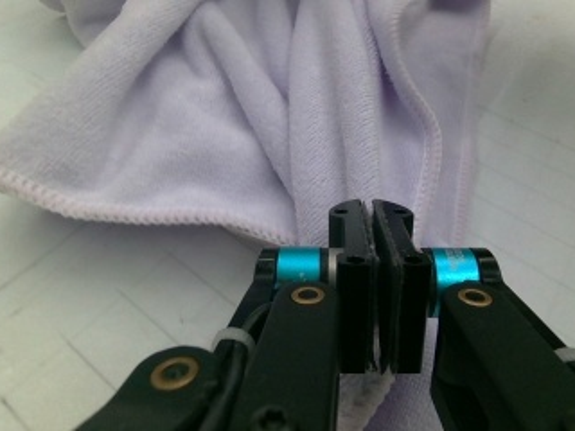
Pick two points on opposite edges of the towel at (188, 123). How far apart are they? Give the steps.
Real size: about 17.9 cm
Edge pixels: (11, 123), (473, 123)
Apparent size = 473 - 11 = 462 px
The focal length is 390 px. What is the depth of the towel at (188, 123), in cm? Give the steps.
Distance = focal length * real size / apparent size = 390 * 17.9 / 462 = 15.1 cm
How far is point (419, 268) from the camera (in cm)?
7.7
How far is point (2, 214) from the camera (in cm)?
14.0
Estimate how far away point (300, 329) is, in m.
0.062
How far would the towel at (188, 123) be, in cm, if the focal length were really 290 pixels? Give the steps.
Distance = focal length * real size / apparent size = 290 * 17.9 / 462 = 11.2 cm
